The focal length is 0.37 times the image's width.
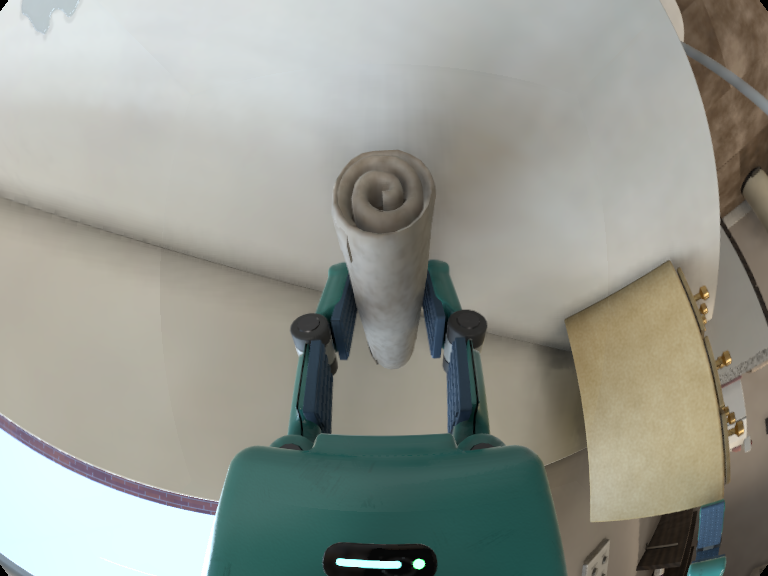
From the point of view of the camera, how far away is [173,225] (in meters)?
0.171

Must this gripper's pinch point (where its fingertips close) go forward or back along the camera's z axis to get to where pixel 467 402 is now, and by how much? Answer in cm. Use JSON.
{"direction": "back", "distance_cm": 6.3}

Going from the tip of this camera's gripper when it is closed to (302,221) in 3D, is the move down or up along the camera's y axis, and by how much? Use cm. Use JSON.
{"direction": "up", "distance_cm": 4.8}

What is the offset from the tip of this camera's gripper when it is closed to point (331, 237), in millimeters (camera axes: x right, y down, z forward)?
(-39, -39, 55)

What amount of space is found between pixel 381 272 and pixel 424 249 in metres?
0.018

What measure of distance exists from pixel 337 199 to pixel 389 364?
0.114 m

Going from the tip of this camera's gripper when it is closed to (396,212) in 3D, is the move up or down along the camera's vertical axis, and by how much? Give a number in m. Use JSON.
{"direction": "up", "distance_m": 0.026}

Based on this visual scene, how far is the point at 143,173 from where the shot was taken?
12.7 cm

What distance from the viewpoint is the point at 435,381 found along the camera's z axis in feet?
0.880

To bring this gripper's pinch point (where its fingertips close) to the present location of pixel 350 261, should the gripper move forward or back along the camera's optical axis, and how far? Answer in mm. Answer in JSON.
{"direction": "back", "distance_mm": 52}

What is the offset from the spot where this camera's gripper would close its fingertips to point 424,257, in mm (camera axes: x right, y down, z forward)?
(11, -15, -39)

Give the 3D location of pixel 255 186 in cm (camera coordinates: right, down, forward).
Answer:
(-7.6, -6.0, 14.9)

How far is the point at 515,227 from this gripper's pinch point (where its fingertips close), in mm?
109

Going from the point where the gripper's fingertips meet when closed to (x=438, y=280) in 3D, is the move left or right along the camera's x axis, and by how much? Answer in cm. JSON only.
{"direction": "right", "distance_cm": 2.1}

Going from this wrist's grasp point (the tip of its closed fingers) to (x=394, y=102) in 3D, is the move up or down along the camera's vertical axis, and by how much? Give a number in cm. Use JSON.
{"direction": "up", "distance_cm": 8.8}

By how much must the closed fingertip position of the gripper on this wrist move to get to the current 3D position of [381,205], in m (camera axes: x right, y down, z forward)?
(-0.003, -0.034, -0.039)

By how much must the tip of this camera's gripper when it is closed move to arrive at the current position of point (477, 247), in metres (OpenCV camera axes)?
(0.066, -0.034, 0.064)

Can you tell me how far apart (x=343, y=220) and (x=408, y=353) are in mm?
111

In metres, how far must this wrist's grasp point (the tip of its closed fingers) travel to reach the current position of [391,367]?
0.060

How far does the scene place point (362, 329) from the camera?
0.256 meters
